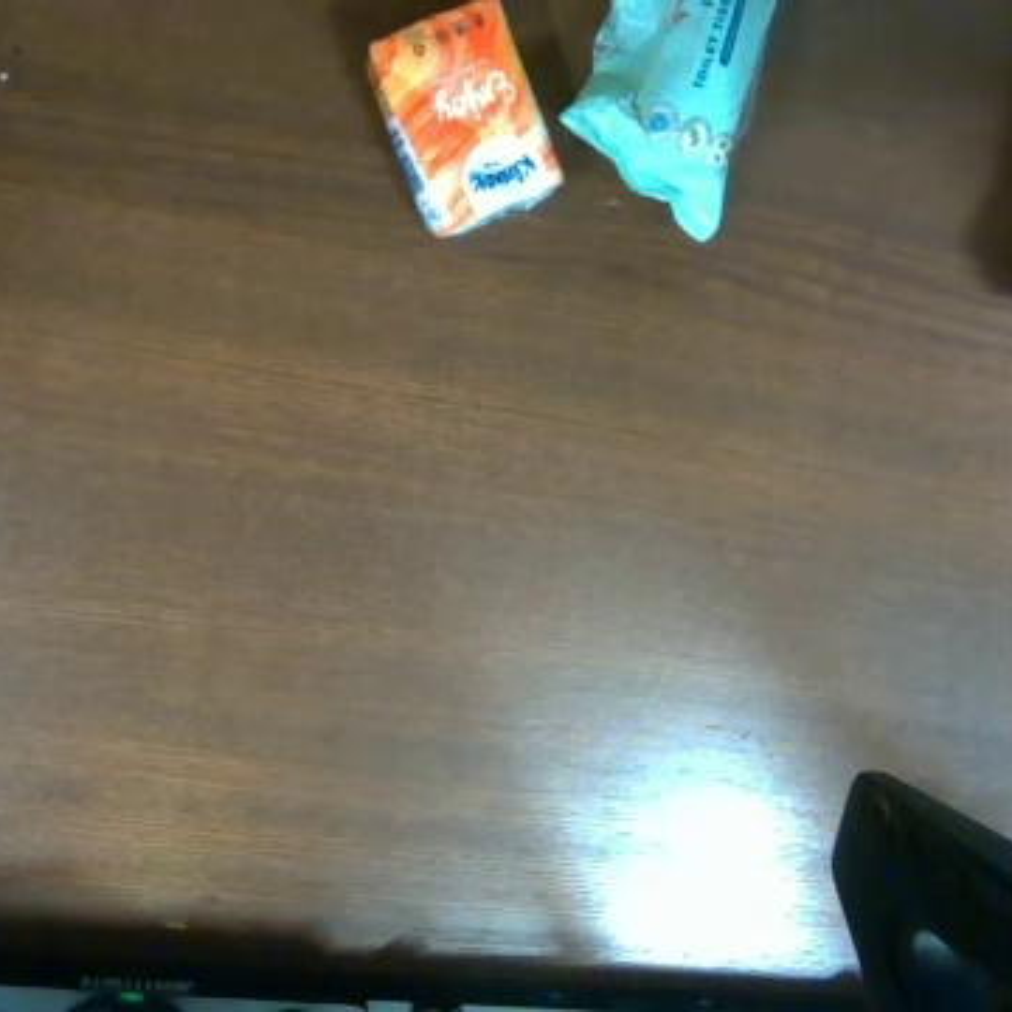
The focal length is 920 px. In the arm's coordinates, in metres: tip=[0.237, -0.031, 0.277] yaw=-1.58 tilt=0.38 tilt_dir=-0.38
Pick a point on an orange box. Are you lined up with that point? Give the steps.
Orange box: at (456, 96)
Spot straight below the gripper: (288, 519)
Offset right in the picture ≈ 0.060 m
Offset up in the picture ≈ 0.164 m
Picture right, in the arm's axes = (cos(yaw), sin(yaw)) = (cos(-1.58), sin(-1.58)) = (-0.009, -1.000)
Picture up, in the arm's axes = (-sin(yaw), cos(yaw)) = (1.000, -0.009)
Move = offset right × picture right + offset up × picture up = 0.060 × (-0.009, -1.000) + 0.164 × (1.000, -0.009) = (0.163, -0.061) m
Target = tip + move = (0.237, -0.031) + (0.163, -0.061) = (0.400, -0.092) m
Distance to move = √(0.163² + (-0.061)²) = 0.174 m
Lined up (within 0.02 m)? 0.174 ≥ 0.02, so no
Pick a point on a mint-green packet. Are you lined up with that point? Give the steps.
Mint-green packet: at (662, 102)
Spot straight below the gripper: (288, 519)
Offset right in the picture ≈ 0.136 m
Offset up in the picture ≈ 0.161 m
Picture right, in the arm's axes = (cos(yaw), sin(yaw)) = (cos(-1.58), sin(-1.58)) = (-0.009, -1.000)
Picture up, in the arm's axes = (-sin(yaw), cos(yaw)) = (1.000, -0.009)
Move = offset right × picture right + offset up × picture up = 0.136 × (-0.009, -1.000) + 0.161 × (1.000, -0.009) = (0.160, -0.137) m
Target = tip + move = (0.237, -0.031) + (0.160, -0.137) = (0.397, -0.168) m
Distance to move = √(0.160² + (-0.137)²) = 0.211 m
Lined up (within 0.02 m)? 0.211 ≥ 0.02, so no
